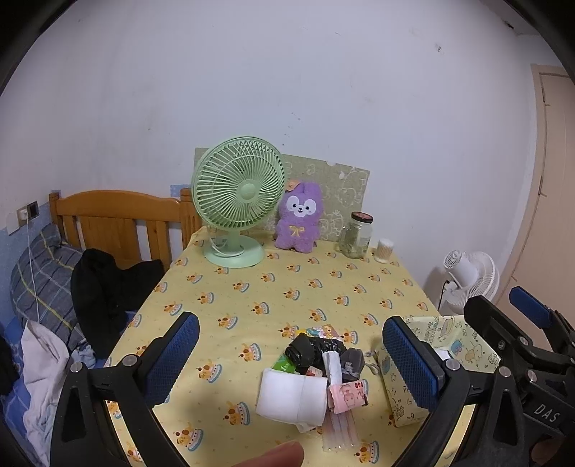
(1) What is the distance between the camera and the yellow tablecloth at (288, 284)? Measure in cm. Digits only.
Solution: 52.9
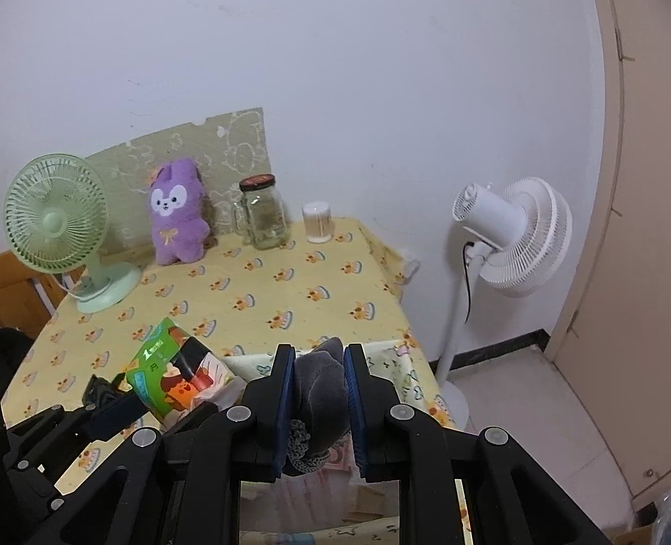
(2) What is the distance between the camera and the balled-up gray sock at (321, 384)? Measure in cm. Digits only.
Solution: 10.0
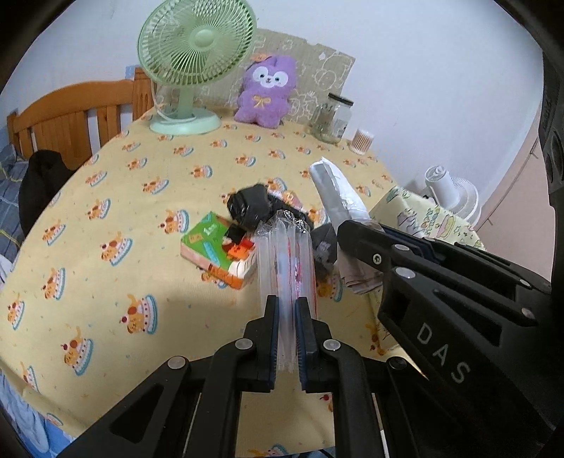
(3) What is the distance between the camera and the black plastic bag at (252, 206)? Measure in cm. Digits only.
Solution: 18.9
